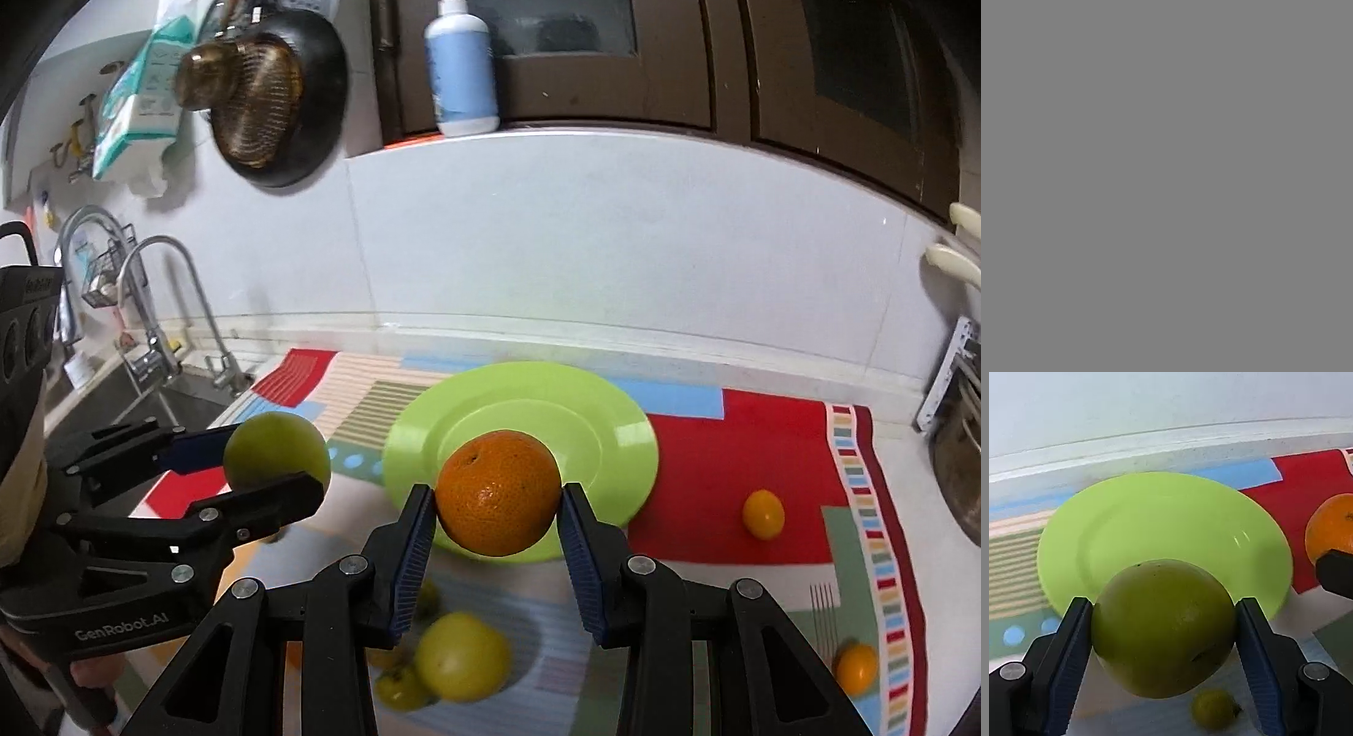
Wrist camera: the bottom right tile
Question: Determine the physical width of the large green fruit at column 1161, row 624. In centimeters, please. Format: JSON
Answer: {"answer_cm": 4.6}

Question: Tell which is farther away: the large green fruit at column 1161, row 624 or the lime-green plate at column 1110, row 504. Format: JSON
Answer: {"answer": "lime-green plate"}

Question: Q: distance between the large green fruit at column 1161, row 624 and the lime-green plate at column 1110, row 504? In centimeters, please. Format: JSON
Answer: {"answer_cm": 25.6}

